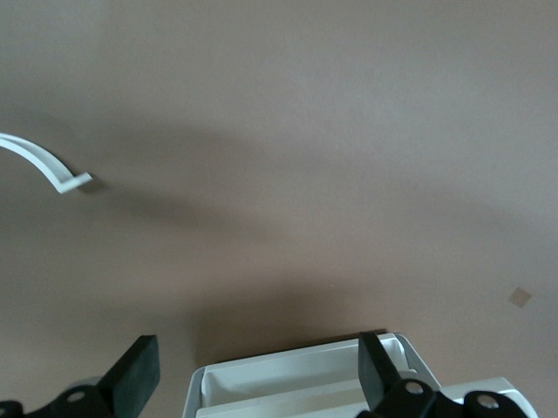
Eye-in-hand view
The depth at point (486, 25) is 35.3 cm.
The distance from the camera to point (414, 290) comes out to 43.3 cm.
The real-world distance between point (414, 290) and point (385, 229) is approximately 9.6 cm.
